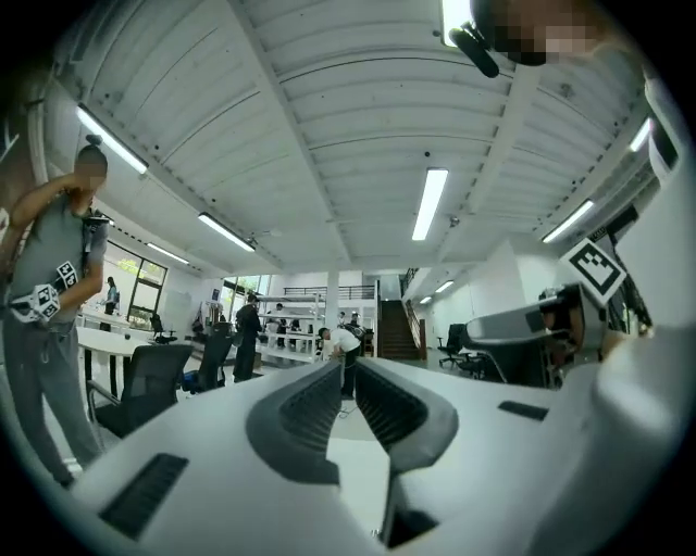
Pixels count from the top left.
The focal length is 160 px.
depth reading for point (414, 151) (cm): 143
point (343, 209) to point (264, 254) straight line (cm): 220
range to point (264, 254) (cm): 349
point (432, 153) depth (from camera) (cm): 142
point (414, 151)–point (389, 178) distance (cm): 45
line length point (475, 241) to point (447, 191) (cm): 169
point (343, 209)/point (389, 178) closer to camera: point (389, 178)
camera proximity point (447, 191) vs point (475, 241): point (447, 191)
